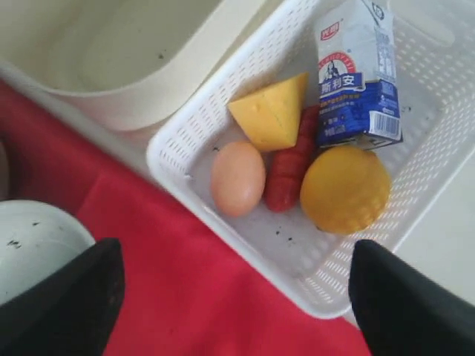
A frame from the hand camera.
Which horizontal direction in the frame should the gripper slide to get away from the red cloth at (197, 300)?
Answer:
Right.
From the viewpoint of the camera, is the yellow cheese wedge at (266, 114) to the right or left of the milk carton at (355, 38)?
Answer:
Left.
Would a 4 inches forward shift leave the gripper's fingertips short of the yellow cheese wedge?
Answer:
Yes.
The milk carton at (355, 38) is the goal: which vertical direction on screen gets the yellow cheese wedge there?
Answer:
Up.
